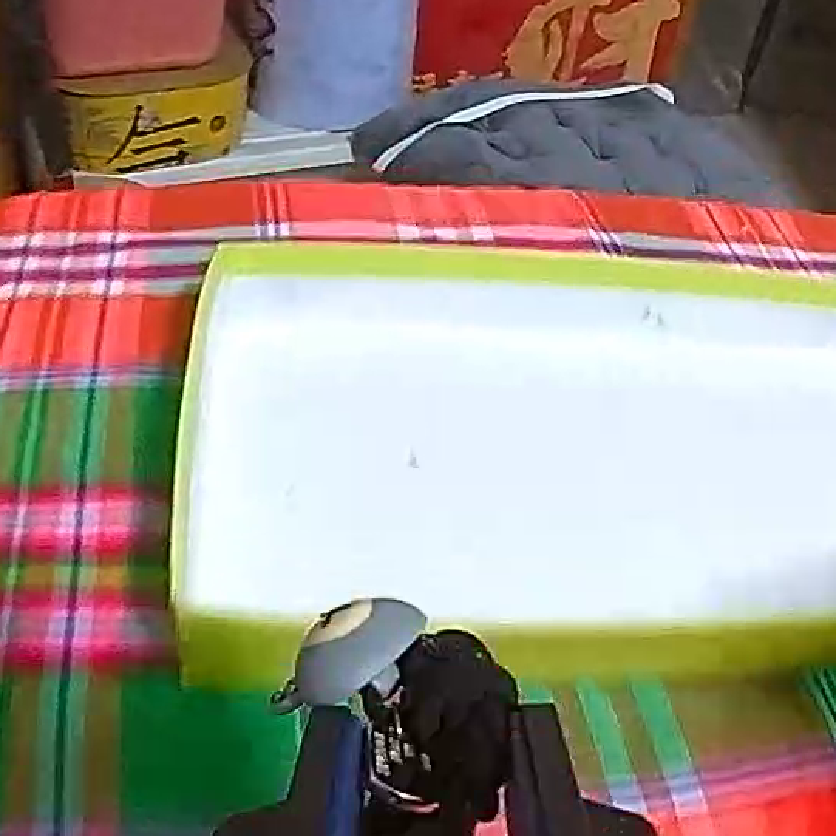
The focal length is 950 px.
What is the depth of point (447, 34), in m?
1.050
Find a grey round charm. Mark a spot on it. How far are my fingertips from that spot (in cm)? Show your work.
Where the fingertips would meet: pixel (438, 730), depth ~ 13.1 cm
Grey round charm: pixel (354, 643), depth ~ 12.6 cm
Forward = object depth - fingertip depth = 12.6 - 13.1 = -0.5 cm
Right of the fingertips ~ -1.1 cm
Down from the fingertips ~ -1.3 cm
Total distance = sqrt(forward**2 + right**2 + down**2) = sqrt((-0.5)**2 + (-1.1)**2 + (-1.3)**2) = 1.8 cm
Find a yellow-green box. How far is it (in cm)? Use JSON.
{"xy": [606, 651], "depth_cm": 23.1}
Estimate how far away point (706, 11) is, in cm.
163.9
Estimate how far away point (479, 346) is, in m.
0.331
